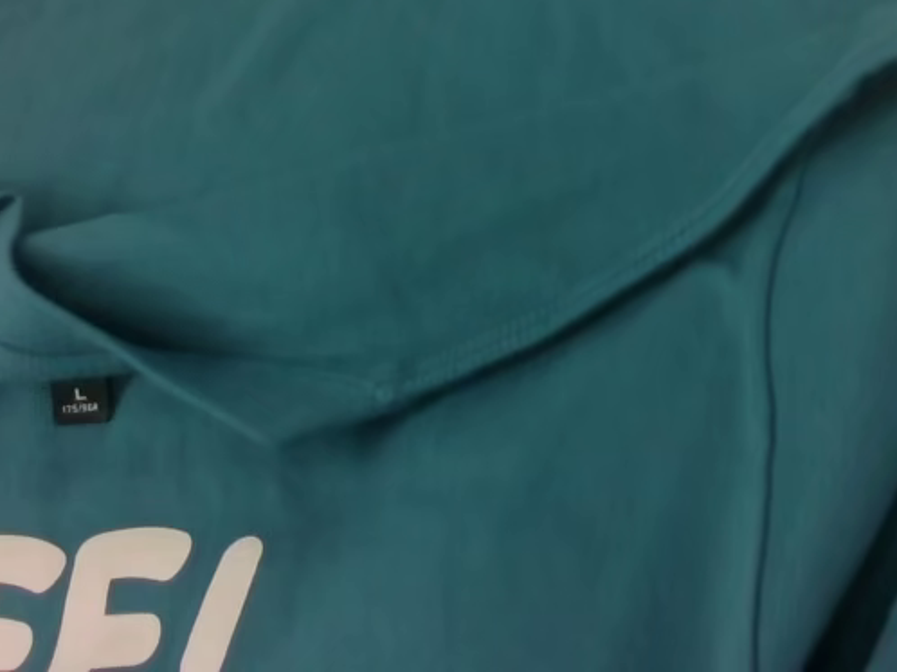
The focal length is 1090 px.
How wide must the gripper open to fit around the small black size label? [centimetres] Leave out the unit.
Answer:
1.3
